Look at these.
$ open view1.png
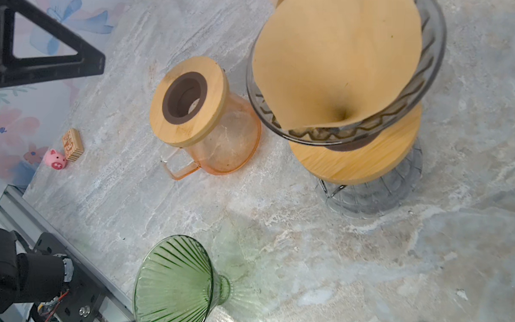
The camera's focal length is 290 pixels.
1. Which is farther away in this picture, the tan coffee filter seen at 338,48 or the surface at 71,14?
the surface at 71,14
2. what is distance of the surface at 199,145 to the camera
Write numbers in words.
three hundred twenty millimetres
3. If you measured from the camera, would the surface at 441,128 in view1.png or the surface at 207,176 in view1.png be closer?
the surface at 441,128 in view1.png
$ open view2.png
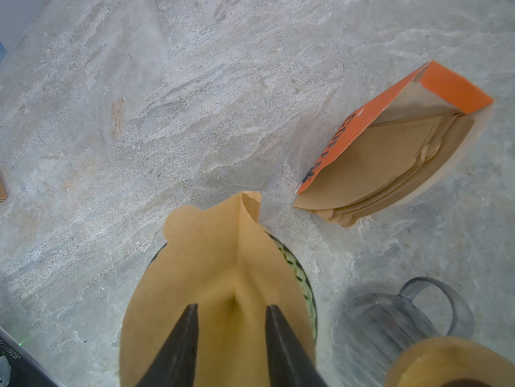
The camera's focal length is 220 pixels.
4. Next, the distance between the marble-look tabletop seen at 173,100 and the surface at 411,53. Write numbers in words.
three hundred thirteen millimetres
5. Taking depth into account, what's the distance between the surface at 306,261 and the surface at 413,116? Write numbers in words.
one hundred seventy-five millimetres
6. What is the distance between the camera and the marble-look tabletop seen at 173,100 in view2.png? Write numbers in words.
two hundred eighty-five millimetres
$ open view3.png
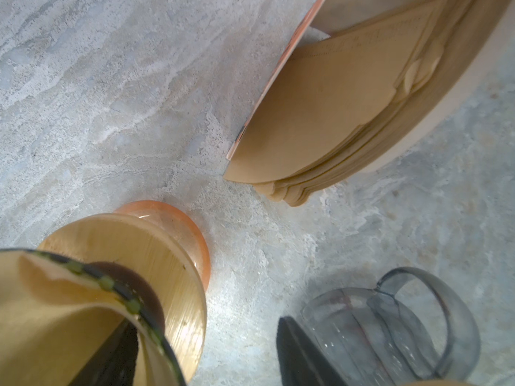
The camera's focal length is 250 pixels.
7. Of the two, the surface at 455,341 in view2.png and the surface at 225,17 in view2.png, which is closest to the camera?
the surface at 455,341 in view2.png
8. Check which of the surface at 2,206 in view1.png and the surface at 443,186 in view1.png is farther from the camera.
the surface at 2,206 in view1.png
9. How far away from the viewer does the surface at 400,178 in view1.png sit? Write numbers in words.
two hundred forty-one millimetres
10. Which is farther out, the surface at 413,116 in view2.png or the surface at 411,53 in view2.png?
the surface at 411,53 in view2.png
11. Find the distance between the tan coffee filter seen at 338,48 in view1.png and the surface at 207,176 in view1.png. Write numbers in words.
two hundred fifty-seven millimetres
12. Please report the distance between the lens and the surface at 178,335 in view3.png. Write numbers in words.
one hundred sixteen millimetres
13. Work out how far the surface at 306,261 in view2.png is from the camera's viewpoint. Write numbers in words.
two hundred seventy-three millimetres
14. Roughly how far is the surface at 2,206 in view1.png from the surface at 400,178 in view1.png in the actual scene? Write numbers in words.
seven hundred sixty-seven millimetres
